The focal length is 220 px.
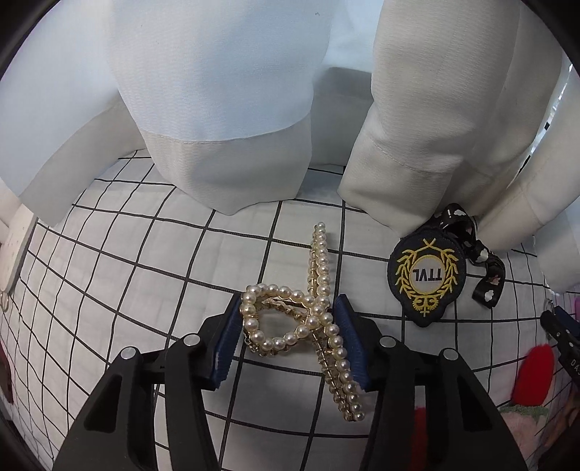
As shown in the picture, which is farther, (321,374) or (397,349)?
(321,374)

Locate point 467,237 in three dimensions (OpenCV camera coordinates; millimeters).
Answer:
(127, -4, 119)

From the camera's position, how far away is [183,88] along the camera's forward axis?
0.078 m

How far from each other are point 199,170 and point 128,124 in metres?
0.154

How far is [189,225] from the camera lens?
14.9 centimetres

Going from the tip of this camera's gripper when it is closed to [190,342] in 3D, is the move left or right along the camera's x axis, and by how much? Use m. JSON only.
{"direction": "left", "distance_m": 0.037}

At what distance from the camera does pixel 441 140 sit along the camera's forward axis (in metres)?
0.078

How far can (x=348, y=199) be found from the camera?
15.7 centimetres

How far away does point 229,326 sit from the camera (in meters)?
0.087

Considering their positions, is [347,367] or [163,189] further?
[163,189]

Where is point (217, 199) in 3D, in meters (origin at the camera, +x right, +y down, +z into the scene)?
(-0.049, -0.030, 0.145)

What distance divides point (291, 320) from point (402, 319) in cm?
7.0

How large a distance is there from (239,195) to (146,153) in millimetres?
154

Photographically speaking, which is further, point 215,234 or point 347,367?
point 215,234

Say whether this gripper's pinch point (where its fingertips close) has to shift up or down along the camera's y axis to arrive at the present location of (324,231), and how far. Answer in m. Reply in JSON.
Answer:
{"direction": "up", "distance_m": 0.042}

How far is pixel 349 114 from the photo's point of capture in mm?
143

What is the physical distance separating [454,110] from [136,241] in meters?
0.214

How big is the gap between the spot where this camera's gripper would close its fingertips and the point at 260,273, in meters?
0.023

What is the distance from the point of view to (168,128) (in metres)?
0.100

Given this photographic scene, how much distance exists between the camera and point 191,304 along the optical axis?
123 millimetres

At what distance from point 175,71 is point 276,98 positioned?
5.3cm

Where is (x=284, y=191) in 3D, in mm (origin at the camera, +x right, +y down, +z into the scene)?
(-3, -36, 155)

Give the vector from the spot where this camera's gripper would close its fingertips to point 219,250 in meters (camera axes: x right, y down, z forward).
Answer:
(-0.045, -0.030, 0.011)

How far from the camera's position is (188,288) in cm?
12.8

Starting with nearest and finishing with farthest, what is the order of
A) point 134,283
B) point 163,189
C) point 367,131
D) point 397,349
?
point 397,349
point 367,131
point 134,283
point 163,189

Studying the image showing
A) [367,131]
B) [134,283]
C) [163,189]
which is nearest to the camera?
[367,131]

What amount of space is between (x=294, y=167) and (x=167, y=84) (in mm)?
96
